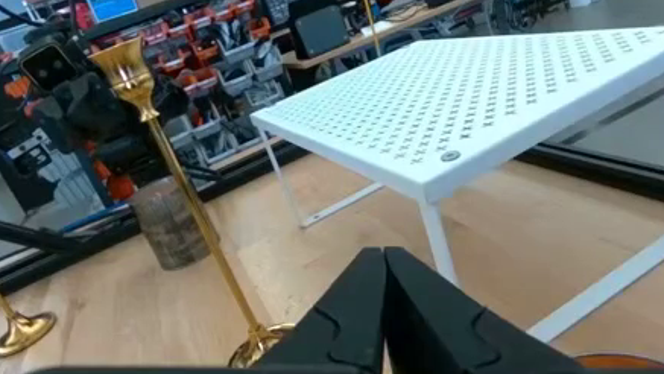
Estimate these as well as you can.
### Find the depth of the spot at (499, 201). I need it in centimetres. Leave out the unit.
46.2

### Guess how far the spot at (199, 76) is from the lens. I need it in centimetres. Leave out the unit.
221.5

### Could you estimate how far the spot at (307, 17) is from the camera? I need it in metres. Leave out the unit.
2.205

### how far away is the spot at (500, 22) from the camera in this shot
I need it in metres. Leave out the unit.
2.860

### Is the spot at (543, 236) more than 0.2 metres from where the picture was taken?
yes

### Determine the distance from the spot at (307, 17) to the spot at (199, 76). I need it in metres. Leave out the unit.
0.554

